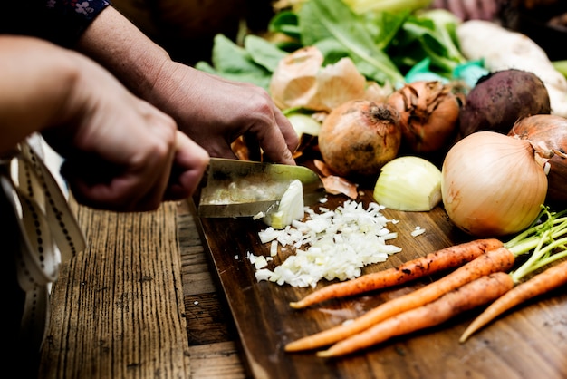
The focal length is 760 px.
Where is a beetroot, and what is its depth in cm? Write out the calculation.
Pixel: (503, 102)
Edge pixels: (458, 121), (544, 85)
Size in pixels = √((544 − 458)² + (121 − 85)²) = 93 px
Actual size ≈ 8.7 cm
Depth = focal length × actual size ÷ size in pixels = 760 × 8.7 ÷ 93 = 71.1 cm
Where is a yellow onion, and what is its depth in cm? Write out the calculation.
Pixel: (492, 184)
Edge pixels: (446, 155), (538, 213)
Size in pixels = √((538 − 446)² + (213 − 155)²) = 109 px
Actual size ≈ 8.7 cm
Depth = focal length × actual size ÷ size in pixels = 760 × 8.7 ÷ 109 = 60.7 cm
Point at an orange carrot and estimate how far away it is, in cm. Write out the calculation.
Pixel: (410, 298)
Edge pixels: (289, 351), (514, 255)
Size in pixels = √((514 − 289)² + (351 − 255)²) = 245 px
Actual size ≈ 18.2 cm
Depth = focal length × actual size ÷ size in pixels = 760 × 18.2 ÷ 245 = 56.5 cm
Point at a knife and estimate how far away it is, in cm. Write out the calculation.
Pixel: (252, 187)
Edge pixels: (196, 196), (321, 180)
Size in pixels = √((321 − 196)² + (196 − 180)²) = 126 px
Actual size ≈ 10.5 cm
Depth = focal length × actual size ÷ size in pixels = 760 × 10.5 ÷ 126 = 63.3 cm
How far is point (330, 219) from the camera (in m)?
0.65
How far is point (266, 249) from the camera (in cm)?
62.8
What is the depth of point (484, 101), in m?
0.71
